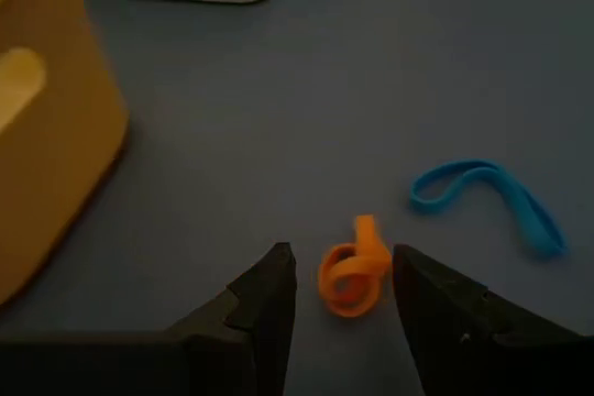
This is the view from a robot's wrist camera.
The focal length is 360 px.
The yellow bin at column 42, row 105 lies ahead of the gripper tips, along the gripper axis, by 2.1 cm.
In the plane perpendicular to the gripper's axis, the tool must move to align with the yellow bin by 9.8 cm left and 4.6 cm up.
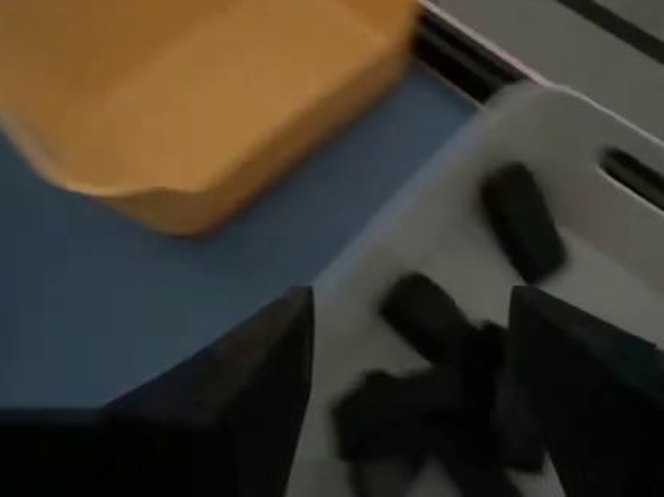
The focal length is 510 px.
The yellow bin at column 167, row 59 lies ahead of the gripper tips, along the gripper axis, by 23.3 cm.
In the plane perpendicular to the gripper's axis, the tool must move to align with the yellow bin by 13.8 cm left and 3.9 cm up.
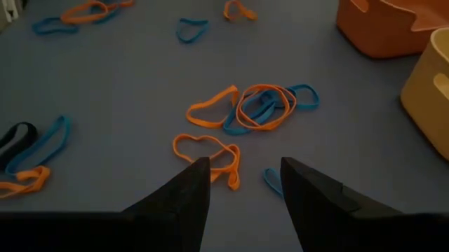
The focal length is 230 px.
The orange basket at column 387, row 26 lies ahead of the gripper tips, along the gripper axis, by 21.4 cm.
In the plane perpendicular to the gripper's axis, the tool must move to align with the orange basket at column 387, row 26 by 19.1 cm right and 7.4 cm up.
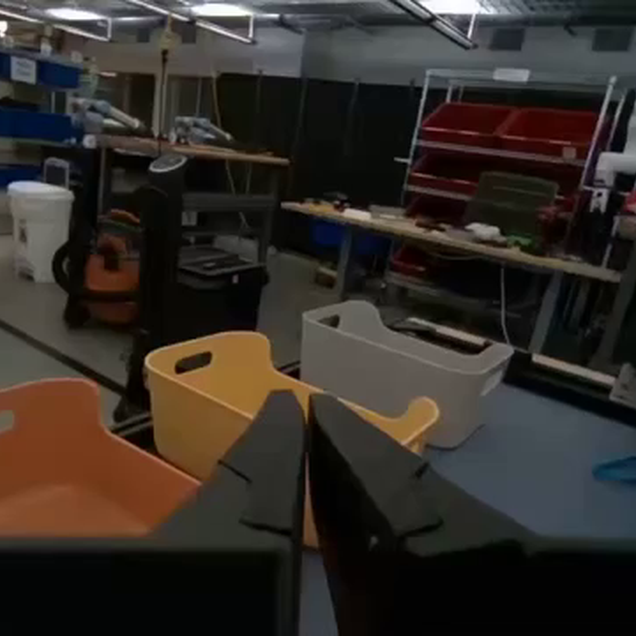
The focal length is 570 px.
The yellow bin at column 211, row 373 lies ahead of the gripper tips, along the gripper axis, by 36.9 cm.
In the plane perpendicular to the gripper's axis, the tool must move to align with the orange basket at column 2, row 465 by 17.2 cm left and 15.3 cm down.
